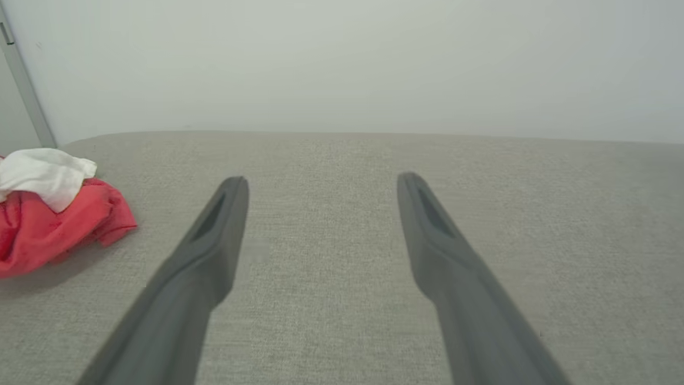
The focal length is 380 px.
Q1. How far do you reckon the white wall near (389, 8) is from the spot at (6, 52)? Reply in plain English.
A1. Best guess: 24.7 in.

Q2. Give me the direct distance from the spot at (261, 326) to the spot at (461, 214). Reply in plain English.
A2. Straight line: 7.2 in.

Q3. Give me the range from the camera to the spot at (623, 181). Reply in plain English.
A3. 14.7 in from the camera.

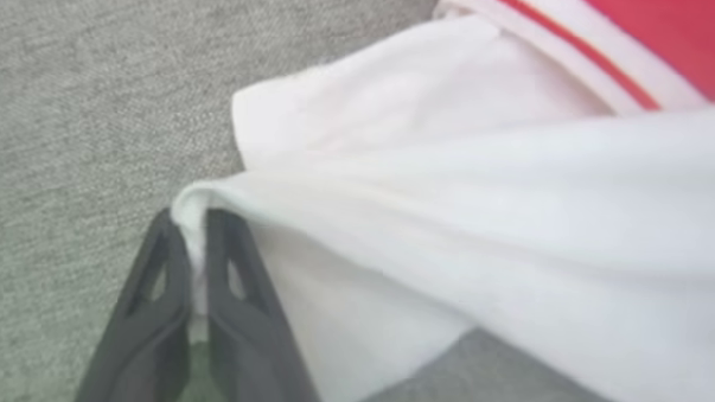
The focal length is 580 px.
Q4. How far do you reckon the white sleeve near (540, 246) is from the spot at (688, 80)? Reply in plain English.
A4. Best guess: 1.7 in.

Q5. Give me the direct distance from the spot at (208, 211) to the spot at (121, 160). Reply in plain English.
A5. Straight line: 1.1 in.

Q6. Give me the range from the camera to the white sleeve near (540, 246). Reply in plain English.
A6. 4.2 in from the camera.

